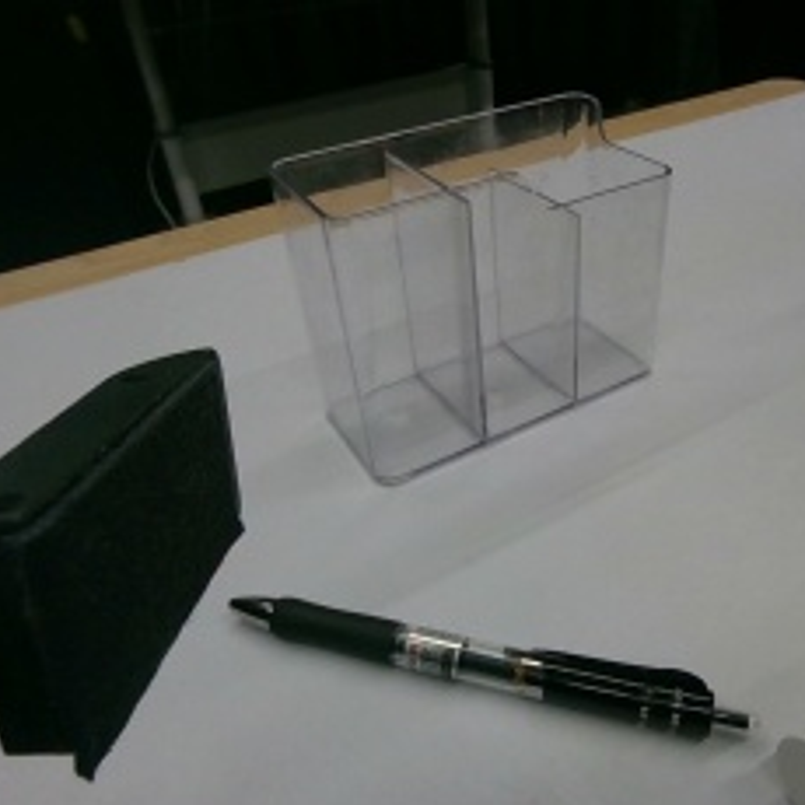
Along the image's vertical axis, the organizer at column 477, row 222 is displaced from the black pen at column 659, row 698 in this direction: up.
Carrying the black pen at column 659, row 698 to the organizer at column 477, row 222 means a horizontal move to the left in the frame.
